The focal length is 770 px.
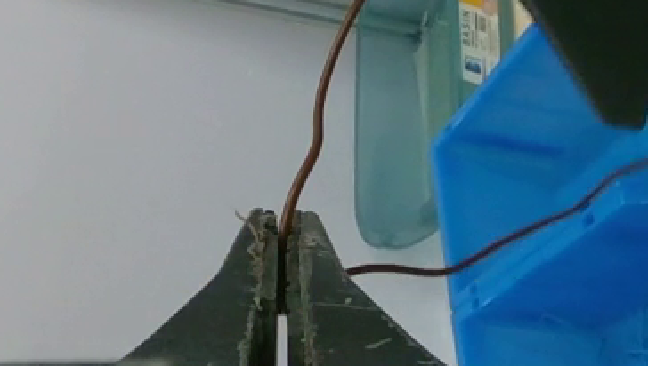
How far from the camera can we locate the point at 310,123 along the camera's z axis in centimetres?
93.8

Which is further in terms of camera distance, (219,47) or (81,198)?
(219,47)

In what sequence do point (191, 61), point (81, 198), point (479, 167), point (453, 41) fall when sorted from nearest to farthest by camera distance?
point (479, 167)
point (453, 41)
point (81, 198)
point (191, 61)

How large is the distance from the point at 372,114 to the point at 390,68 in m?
0.07

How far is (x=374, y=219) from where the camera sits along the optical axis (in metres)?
0.88

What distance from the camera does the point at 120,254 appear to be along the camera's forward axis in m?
0.78

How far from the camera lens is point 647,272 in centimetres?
50.8

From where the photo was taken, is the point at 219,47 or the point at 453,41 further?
the point at 219,47

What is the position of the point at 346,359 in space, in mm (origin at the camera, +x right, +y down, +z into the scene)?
(2, 18, 82)

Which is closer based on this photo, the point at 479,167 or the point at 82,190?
the point at 479,167

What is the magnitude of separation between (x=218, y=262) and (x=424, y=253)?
9.33 inches

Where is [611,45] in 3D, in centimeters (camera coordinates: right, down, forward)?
(8.8, -4.2, 23.7)

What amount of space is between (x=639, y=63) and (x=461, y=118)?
381 millimetres

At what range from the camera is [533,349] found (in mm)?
583

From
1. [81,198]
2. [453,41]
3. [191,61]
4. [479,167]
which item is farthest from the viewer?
[191,61]

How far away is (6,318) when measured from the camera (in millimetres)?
716

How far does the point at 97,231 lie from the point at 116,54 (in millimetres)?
233

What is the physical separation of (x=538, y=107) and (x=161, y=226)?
411 millimetres

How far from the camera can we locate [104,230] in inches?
31.10

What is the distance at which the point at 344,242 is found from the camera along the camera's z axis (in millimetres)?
873

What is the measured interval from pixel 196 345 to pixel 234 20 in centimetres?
92.9

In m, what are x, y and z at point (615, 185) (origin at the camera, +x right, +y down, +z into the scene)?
(0.161, 0.001, 0.436)

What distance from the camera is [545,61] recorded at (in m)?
0.56
